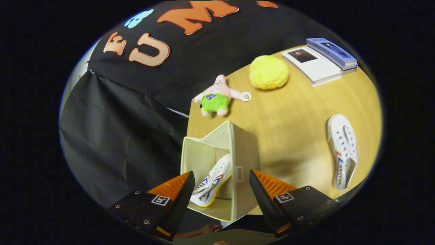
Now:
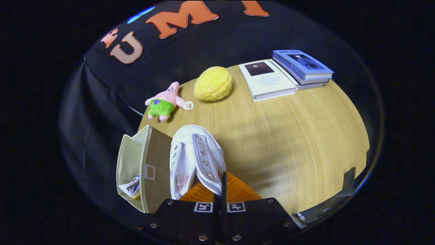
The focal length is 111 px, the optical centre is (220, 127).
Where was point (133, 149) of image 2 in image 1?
[197, 151]
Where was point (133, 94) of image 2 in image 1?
[170, 96]
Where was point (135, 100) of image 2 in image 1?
[174, 101]
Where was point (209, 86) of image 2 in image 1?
[271, 74]
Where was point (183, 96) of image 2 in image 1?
[234, 88]
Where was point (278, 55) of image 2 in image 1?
[313, 43]
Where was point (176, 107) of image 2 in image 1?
[232, 100]
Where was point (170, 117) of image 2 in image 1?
[229, 111]
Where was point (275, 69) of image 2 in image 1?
[317, 56]
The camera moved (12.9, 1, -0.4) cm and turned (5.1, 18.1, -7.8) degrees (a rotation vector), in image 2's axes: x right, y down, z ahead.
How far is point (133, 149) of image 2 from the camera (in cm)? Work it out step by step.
Match in image 1: (197, 151)
Lens distortion: too large to triangulate
Depth by eye ≈ 32.7 cm
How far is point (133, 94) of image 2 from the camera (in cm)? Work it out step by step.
Match in image 1: (170, 96)
Lens distortion: too large to triangulate
Depth by eye ≈ 69.2 cm
